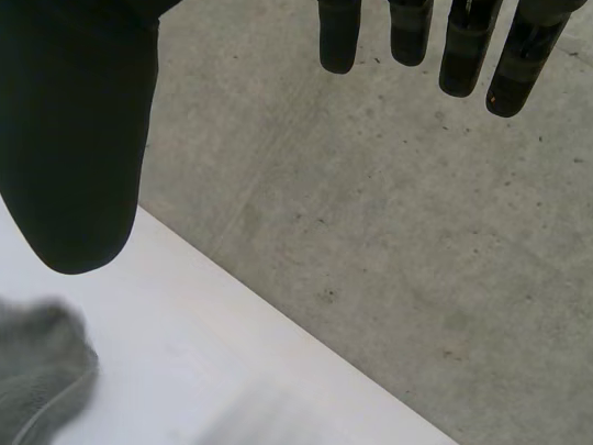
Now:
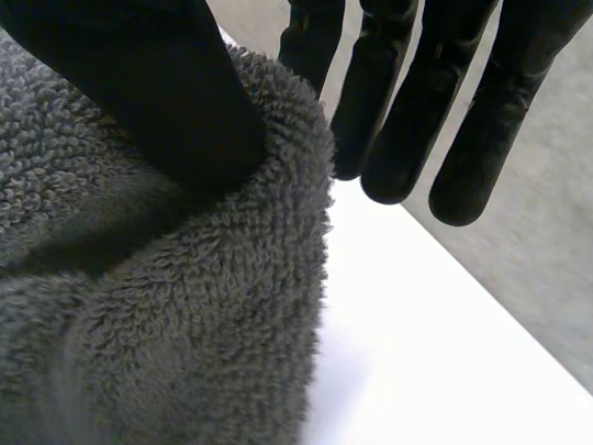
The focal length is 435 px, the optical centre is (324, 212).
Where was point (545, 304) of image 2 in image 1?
[407, 374]
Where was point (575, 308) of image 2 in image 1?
[430, 371]
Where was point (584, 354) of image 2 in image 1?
[444, 408]
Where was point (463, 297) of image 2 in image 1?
[344, 383]
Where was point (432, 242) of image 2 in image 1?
[309, 339]
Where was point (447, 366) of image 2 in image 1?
out of view
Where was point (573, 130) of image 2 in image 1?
[400, 233]
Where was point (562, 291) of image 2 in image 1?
[418, 360]
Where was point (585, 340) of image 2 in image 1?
[442, 396]
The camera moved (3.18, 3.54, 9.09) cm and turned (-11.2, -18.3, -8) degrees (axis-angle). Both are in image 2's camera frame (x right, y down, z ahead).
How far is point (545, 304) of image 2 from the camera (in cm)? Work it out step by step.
Match in image 1: (407, 374)
Lens distortion: small
Without the rotation = (407, 374) rotated by (11.2, 18.3, 8) degrees = (536, 315)
Parallax in y = 315 - 304 = 11 px
Pixels from centre = 315 - 212 = 103 px
Depth = (focal length * move down - pixels from centre * move ahead) / parallax = (435 * 3.54 - 103 * 9.09) / 11 = (1539.9 - 936.27) / 11 = 603.63 / 11 = 54.9 cm
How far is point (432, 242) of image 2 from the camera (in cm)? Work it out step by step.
Match in image 1: (309, 339)
Lens distortion: small
Without the rotation = (309, 339) rotated by (11.2, 18.3, 8) degrees = (437, 260)
Parallax in y = 260 - 242 = 18 px
Pixels from centre = 260 - 212 = 48 px
Depth = (focal length * move down - pixels from centre * move ahead) / parallax = (435 * 3.54 - 48 * 9.09) / 18 = (1539.9 - 436.32) / 18 = 1103.58 / 18 = 61.3 cm
